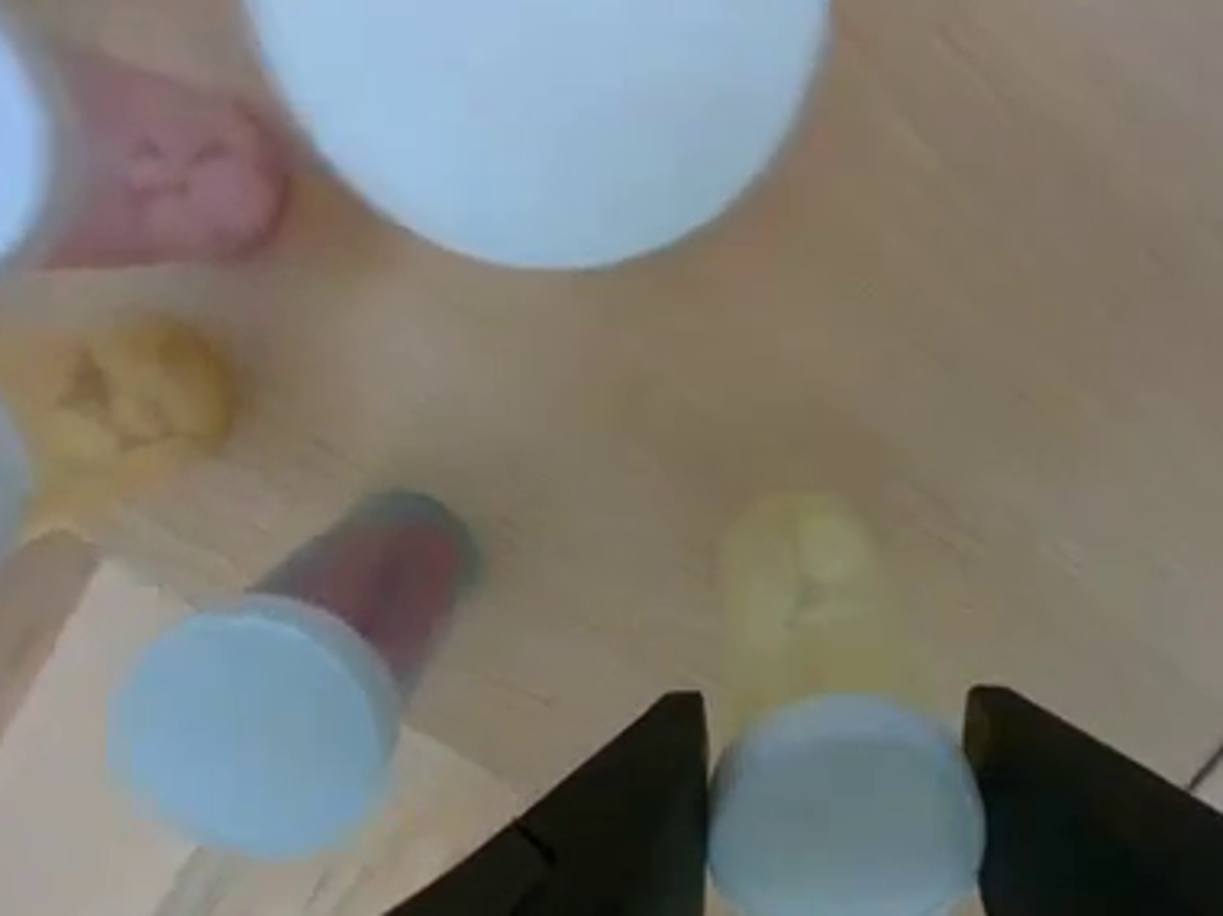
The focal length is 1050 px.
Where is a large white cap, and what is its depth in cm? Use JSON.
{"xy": [256, 698], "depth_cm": 9.9}
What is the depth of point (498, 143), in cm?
8.3
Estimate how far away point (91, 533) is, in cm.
15.6
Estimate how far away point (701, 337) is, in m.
0.153
